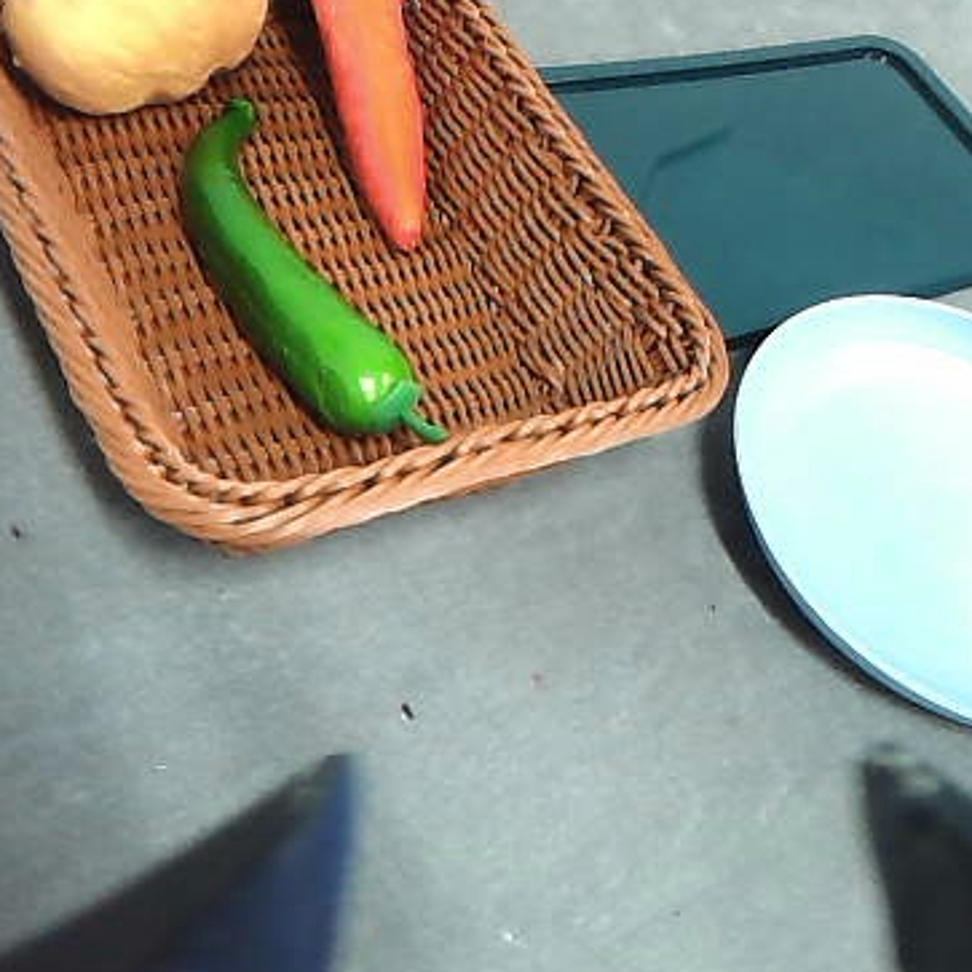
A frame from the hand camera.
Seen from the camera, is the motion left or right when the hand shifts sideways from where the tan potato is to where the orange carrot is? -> right
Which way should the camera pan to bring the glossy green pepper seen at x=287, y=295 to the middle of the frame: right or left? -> left
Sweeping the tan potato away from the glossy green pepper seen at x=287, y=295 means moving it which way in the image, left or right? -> left
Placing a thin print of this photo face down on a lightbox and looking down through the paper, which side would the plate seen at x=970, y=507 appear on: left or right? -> left
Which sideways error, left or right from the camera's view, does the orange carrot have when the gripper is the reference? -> left
